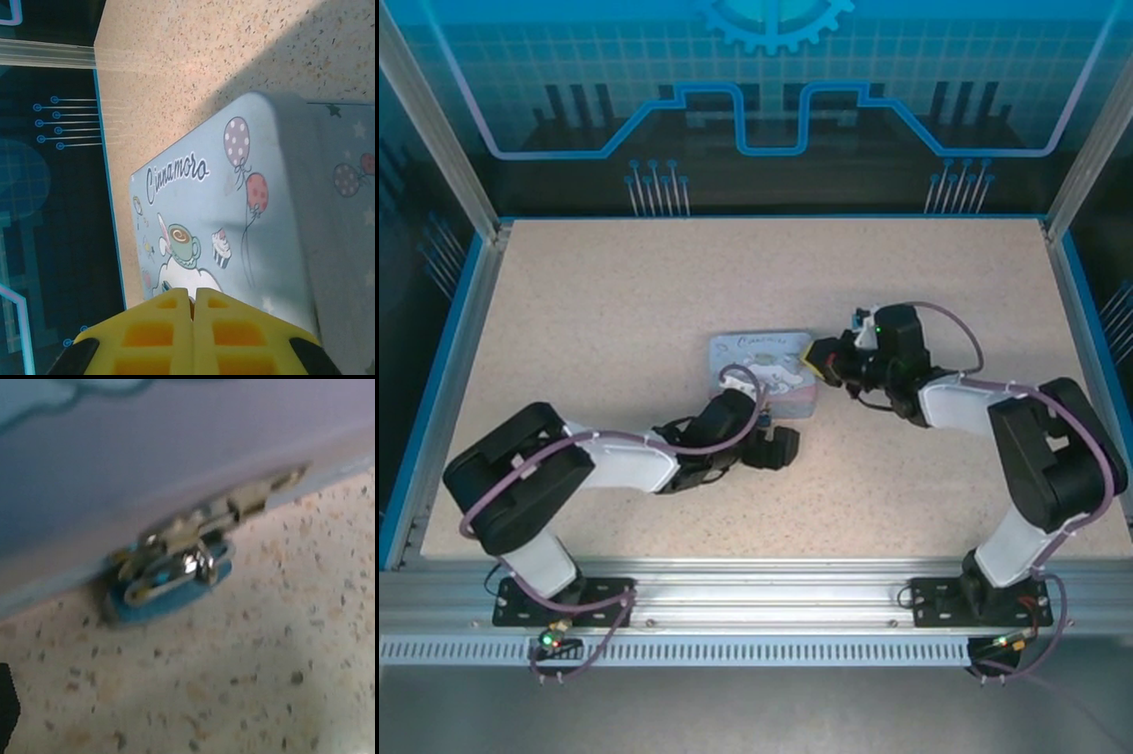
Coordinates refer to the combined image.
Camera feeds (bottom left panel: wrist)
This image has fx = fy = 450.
(1) Which direction and how far sideways to align the fingertips with the pale lavender rectangular cartoon tin at column 199, row 417?
Solution: Around 0.1 inches to the left.
